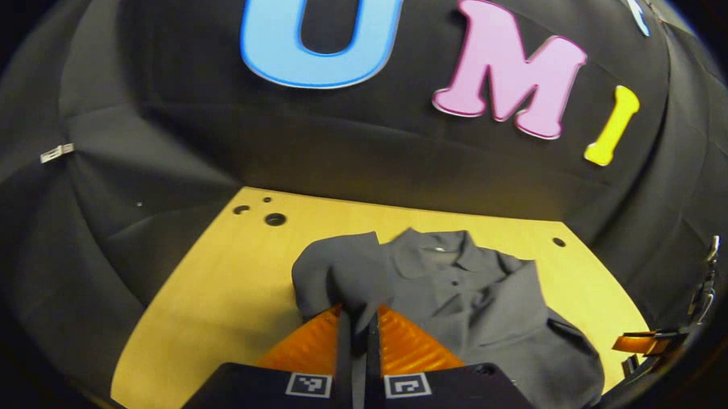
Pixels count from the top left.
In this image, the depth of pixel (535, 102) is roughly 0.446 m.
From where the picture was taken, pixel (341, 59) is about 0.403 m away.
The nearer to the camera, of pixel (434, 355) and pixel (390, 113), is pixel (434, 355).
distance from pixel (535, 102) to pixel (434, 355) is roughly 0.608 m
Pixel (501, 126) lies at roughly 0.497 m from the camera.
